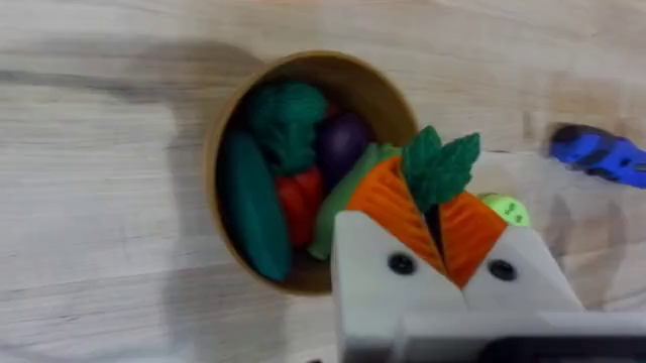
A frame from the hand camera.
(1) What's the depth to the point at (276, 209)?
A) 47.7cm
B) 22.2cm
Solution: B
(2) For the point at (408, 43) and the point at (293, 136), whose distance to the camera is larger?
A) the point at (408, 43)
B) the point at (293, 136)
Solution: A
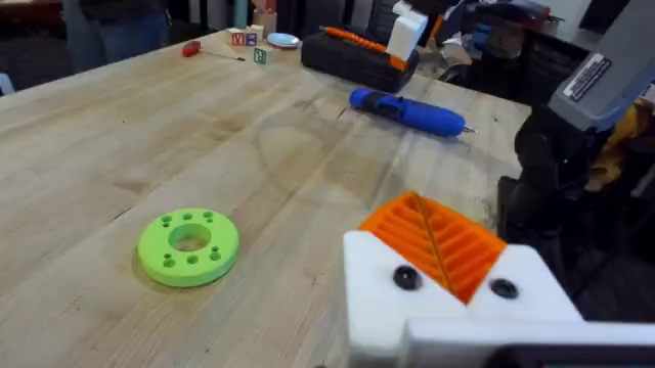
(3) What's the depth to the point at (70, 153)?
A) 45.5cm
B) 161.1cm
C) 105.7cm
D) 69.3cm
Solution: A
(4) For the point at (42, 21) and the point at (519, 36), whose distance to the camera is larger?
A) the point at (519, 36)
B) the point at (42, 21)
Solution: B
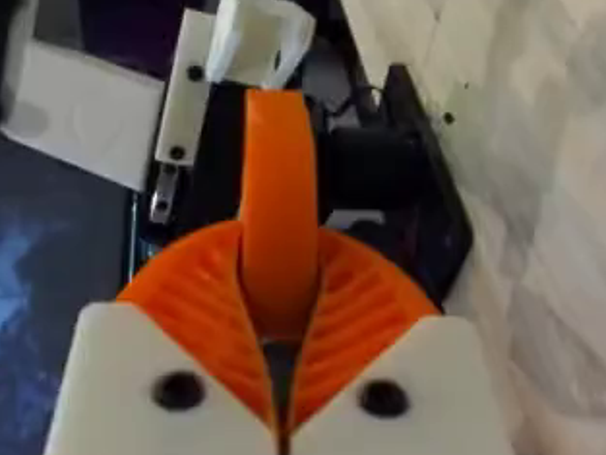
(5) What's the depth to the point at (221, 347)?
A) 15.9cm
B) 69.8cm
C) 146.5cm
D) 33.3cm
Solution: A
(6) For the point at (140, 304) and the point at (486, 161), whose distance to the camera is larger?
A) the point at (140, 304)
B) the point at (486, 161)
Solution: B
